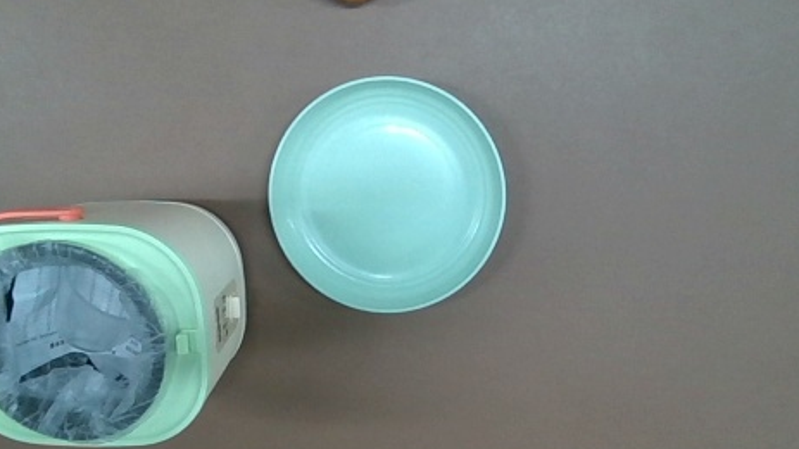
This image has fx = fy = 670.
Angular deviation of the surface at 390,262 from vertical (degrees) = 86 degrees
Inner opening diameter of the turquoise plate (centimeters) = 18.4 cm
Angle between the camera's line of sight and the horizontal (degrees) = 80 degrees
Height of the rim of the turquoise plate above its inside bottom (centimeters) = 1.4 cm
